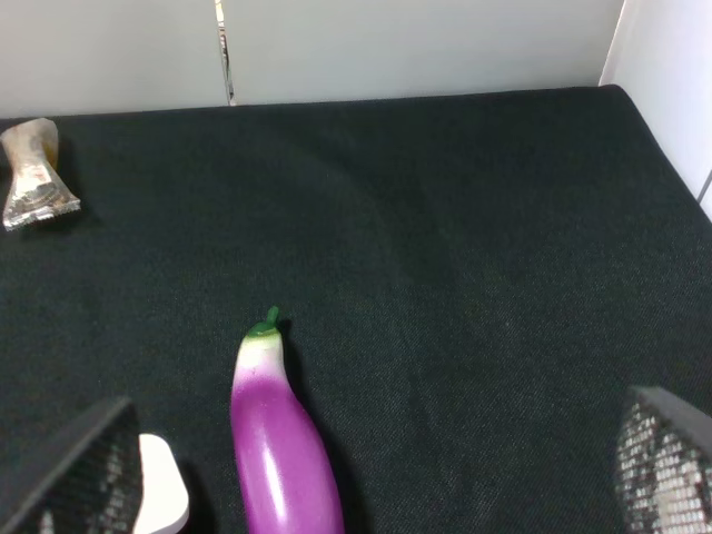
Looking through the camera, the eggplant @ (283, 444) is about 38 cm away.
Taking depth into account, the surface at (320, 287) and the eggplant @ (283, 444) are 16 cm apart.
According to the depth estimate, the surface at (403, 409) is 44 cm from the camera.
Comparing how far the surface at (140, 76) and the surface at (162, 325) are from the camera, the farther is the surface at (140, 76).
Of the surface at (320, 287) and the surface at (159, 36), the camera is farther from the surface at (159, 36).
